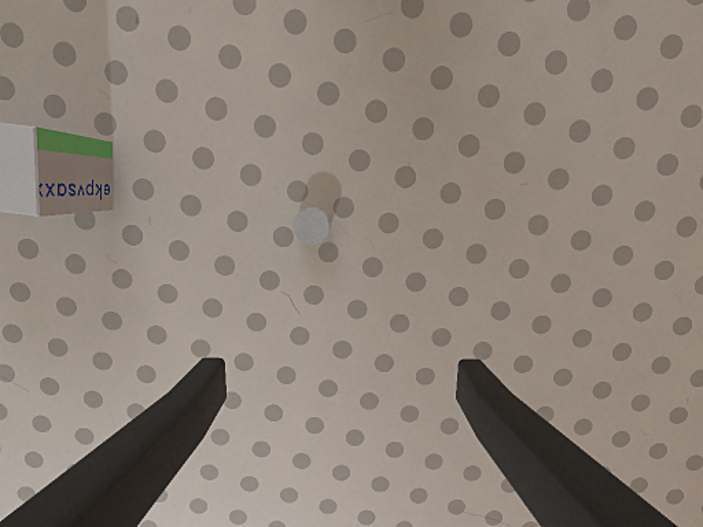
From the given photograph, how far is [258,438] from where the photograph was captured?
25.9 centimetres

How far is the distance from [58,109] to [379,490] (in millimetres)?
318

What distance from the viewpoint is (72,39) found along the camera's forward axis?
8.26 inches

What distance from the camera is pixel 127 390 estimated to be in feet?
0.82

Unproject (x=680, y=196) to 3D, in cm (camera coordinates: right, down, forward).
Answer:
(20.1, -4.1, 23.0)

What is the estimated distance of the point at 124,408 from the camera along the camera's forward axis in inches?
10.00

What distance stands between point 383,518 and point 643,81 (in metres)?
0.33

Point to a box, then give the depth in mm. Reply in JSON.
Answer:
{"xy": [54, 172], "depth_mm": 179}

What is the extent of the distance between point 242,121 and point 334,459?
229 mm

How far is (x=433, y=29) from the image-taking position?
0.691 feet

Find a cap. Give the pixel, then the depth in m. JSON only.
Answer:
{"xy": [310, 225], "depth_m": 0.217}

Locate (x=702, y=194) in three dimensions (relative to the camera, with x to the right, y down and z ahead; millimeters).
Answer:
(214, -42, 230)

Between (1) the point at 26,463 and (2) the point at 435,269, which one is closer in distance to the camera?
(2) the point at 435,269

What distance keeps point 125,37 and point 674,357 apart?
0.39 m

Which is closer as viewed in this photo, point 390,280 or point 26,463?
point 390,280

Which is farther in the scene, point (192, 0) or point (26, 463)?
point (26, 463)

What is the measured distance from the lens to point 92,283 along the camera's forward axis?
23.7 centimetres

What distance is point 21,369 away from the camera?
0.25 meters

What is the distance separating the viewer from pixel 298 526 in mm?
273
